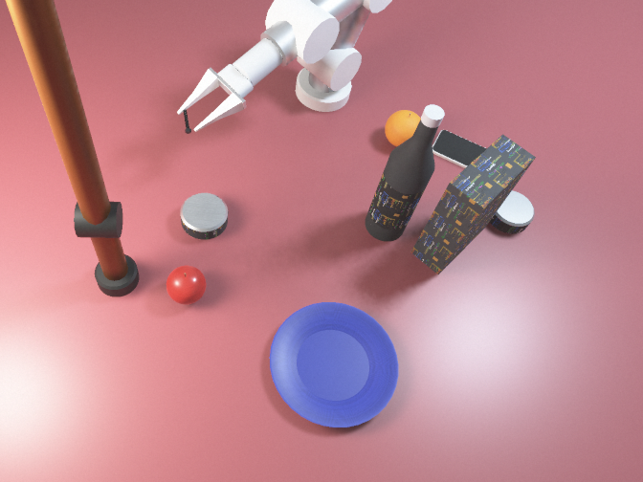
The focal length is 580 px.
Query: Who is nearer to the camera, the can near column 514, row 214 or the box near column 471, row 203?
Result: the box
Query: Has the bottle near column 404, row 180 got more than 40 cm of space between it and the camera? Return a boolean.
Result: true
Query: How far into the scene is the spot at pixel column 430, row 231, counting from the camera (centimeters)?
Result: 100.5 cm
Query: From this vantage point, how far off is the spot at pixel column 499, row 316 (centimeters)?
Result: 103.8 cm
Query: What's the range from the camera to the spot at pixel column 463, row 153 (centimeters)?
Result: 122.0 cm
Query: what is distance of the spot at pixel column 530, row 214 to the camera
Measure in centimeters.
Result: 112.4 cm
Query: Where along the depth axis is the spot at pixel column 156, row 178, counting from the camera (centimeters)?
Result: 108.3 cm
